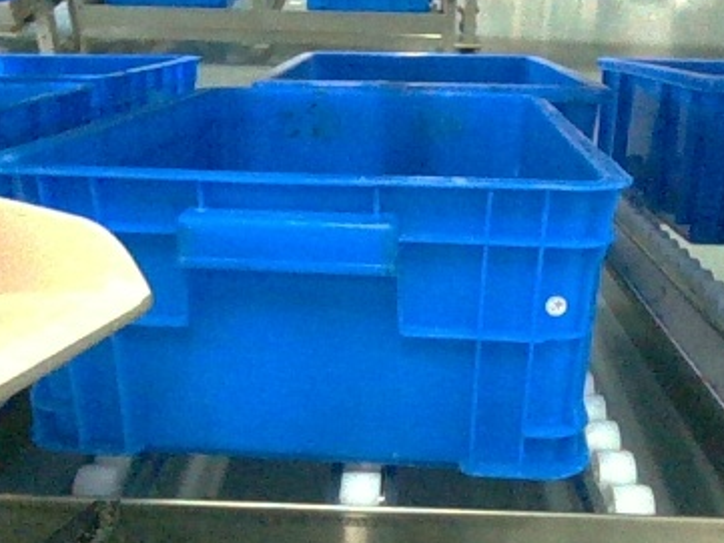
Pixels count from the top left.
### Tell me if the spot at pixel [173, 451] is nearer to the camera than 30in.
Yes

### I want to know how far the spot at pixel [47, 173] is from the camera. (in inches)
15.1in

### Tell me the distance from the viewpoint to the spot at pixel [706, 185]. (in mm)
845mm

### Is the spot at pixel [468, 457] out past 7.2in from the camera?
Yes

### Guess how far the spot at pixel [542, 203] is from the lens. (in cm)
37.2cm

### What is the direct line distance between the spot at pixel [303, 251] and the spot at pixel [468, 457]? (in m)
0.147m

